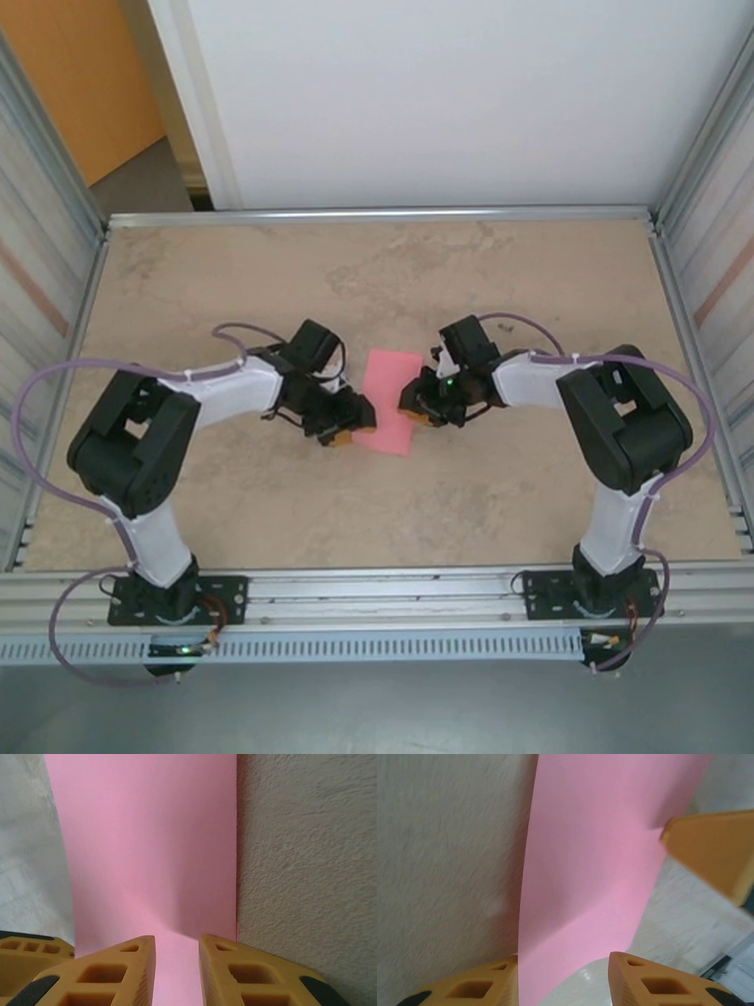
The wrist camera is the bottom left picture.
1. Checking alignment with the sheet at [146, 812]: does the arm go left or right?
left
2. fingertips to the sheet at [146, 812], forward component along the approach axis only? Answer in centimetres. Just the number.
1.7
